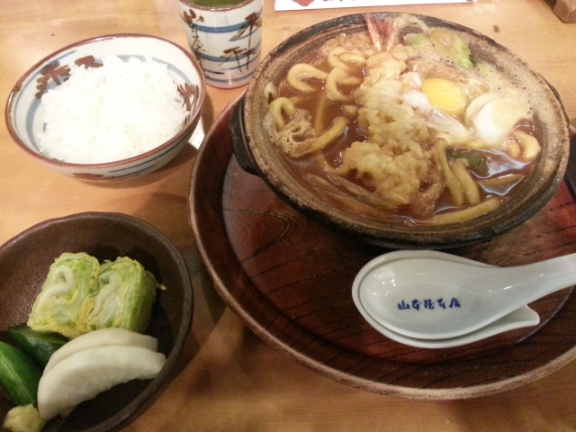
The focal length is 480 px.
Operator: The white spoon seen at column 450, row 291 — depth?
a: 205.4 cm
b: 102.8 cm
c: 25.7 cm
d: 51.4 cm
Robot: c
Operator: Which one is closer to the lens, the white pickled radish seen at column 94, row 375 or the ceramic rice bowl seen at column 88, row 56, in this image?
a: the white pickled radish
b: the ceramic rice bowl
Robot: a
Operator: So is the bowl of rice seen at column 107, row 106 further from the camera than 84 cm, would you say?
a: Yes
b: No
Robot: b
